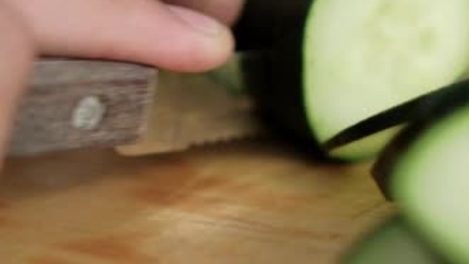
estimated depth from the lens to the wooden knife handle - 11.3 inches.
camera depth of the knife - 11.6 inches.
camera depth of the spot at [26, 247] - 11.0 inches.
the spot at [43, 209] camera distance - 11.7 inches.
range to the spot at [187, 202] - 11.9 inches.
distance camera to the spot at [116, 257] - 10.9 inches.
